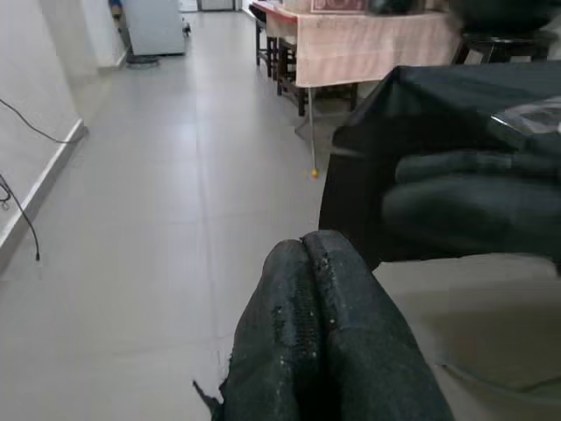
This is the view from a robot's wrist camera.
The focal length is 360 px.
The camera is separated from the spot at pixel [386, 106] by 0.551 metres.
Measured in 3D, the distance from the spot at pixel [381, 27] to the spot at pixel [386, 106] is 0.716 metres.
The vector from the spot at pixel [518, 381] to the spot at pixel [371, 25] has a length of 1.046 metres.
